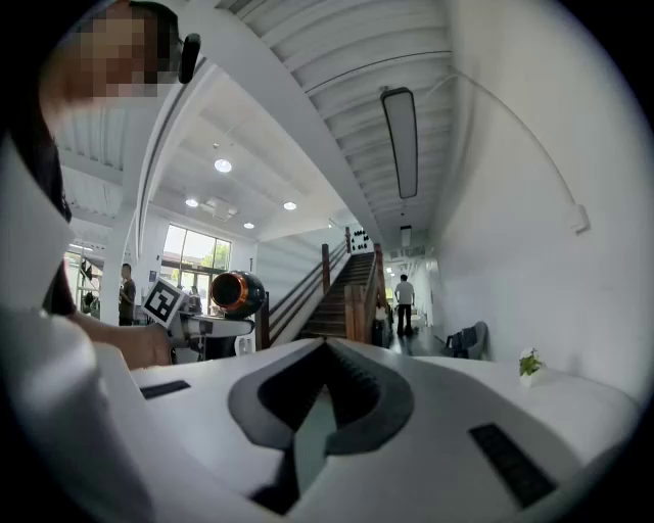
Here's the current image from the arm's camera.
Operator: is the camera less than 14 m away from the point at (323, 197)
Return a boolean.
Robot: True
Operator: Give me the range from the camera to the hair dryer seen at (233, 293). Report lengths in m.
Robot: ~0.24 m
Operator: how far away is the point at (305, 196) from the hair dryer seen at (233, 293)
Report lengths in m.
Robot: ~6.84 m
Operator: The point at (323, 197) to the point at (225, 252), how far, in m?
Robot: ~6.04 m
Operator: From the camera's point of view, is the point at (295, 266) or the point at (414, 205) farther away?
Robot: The point at (295, 266)
